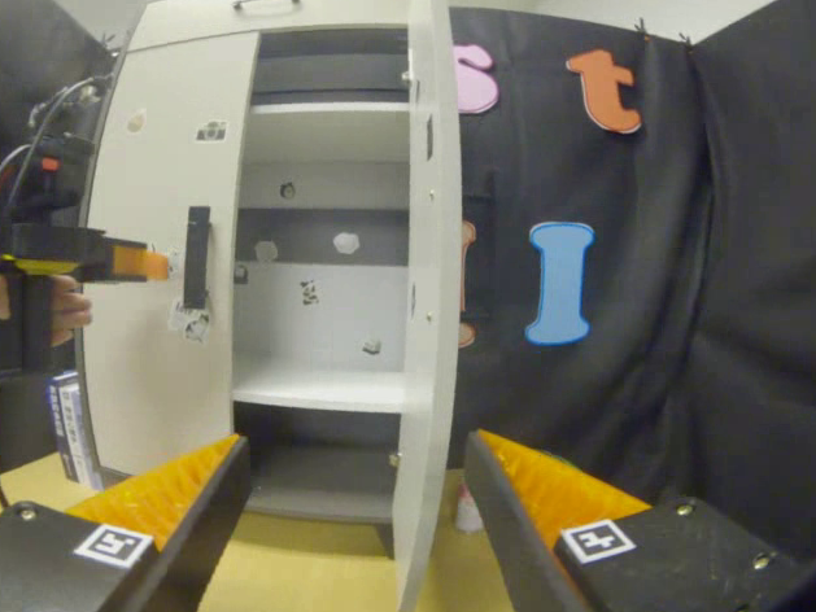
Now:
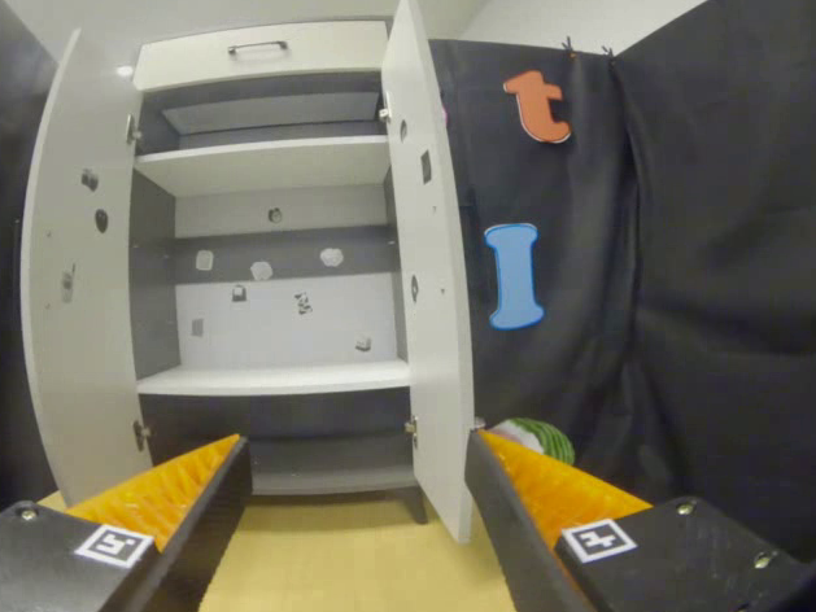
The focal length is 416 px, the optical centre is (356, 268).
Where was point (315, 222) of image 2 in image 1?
[332, 201]
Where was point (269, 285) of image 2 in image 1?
[273, 269]
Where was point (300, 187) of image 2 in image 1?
[318, 161]
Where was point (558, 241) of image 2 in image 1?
[615, 248]
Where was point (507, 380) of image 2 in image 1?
[536, 403]
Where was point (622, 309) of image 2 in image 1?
[676, 334]
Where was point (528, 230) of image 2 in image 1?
[583, 231]
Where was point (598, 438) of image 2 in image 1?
[624, 474]
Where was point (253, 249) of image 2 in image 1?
[260, 227]
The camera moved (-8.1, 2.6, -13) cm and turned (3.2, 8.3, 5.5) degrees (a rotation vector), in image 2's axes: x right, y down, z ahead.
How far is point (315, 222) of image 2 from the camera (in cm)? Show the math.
Same point in image 1: (332, 201)
Lens distortion: too large to triangulate
Depth ≈ 92.1 cm
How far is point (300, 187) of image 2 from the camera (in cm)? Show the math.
Same point in image 1: (318, 161)
Lens distortion: too large to triangulate
Depth ≈ 89.7 cm
